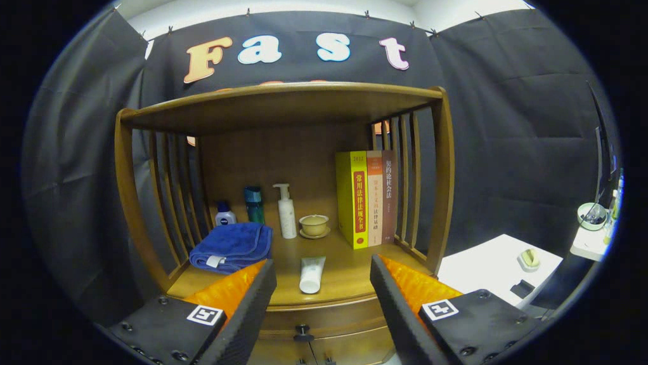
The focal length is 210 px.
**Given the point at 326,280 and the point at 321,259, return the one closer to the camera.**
Of the point at 326,280 and the point at 321,259, the lower depth value goes to the point at 326,280.

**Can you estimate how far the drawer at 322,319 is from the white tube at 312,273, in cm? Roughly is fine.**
distance from the white tube at 312,273 to the drawer at 322,319 is roughly 11 centimeters

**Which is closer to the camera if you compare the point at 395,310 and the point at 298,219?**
Of the point at 395,310 and the point at 298,219, nearest the camera position is the point at 395,310.

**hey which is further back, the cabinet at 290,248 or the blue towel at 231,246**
Of the cabinet at 290,248 and the blue towel at 231,246, the camera is farther from the cabinet.

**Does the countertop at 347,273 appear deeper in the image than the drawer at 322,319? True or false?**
True

